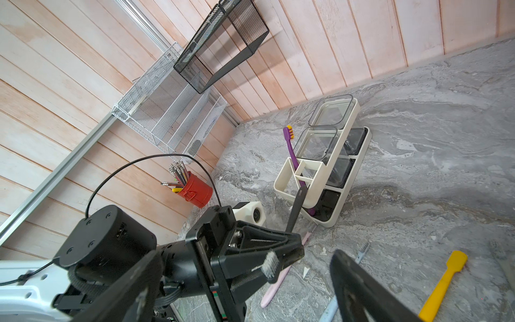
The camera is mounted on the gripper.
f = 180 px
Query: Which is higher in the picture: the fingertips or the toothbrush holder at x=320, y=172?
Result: the toothbrush holder at x=320, y=172
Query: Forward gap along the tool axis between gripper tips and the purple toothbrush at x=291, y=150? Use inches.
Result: 10.5 inches
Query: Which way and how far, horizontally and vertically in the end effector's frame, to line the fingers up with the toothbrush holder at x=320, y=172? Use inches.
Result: 5.0 inches right; 2.9 inches down
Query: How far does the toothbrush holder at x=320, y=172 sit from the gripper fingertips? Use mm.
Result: 259 millimeters
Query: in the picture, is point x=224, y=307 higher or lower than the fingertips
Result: lower
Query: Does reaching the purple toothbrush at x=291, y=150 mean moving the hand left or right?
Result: right
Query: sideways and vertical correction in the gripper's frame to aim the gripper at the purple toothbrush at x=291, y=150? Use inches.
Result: 3.4 inches right; 2.3 inches down
